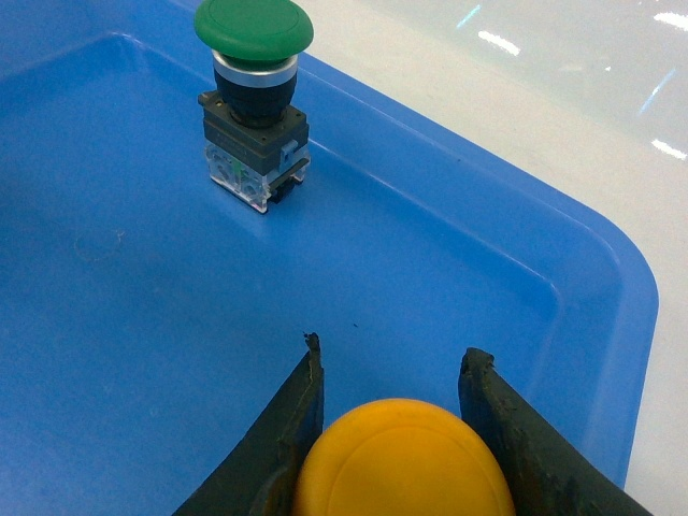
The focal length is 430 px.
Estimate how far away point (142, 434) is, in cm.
13.2
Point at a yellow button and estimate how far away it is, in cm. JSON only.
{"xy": [403, 463], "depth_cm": 6.9}
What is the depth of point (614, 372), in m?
0.14
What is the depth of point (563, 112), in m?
0.29
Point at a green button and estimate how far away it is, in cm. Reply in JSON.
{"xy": [253, 75], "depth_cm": 13.8}
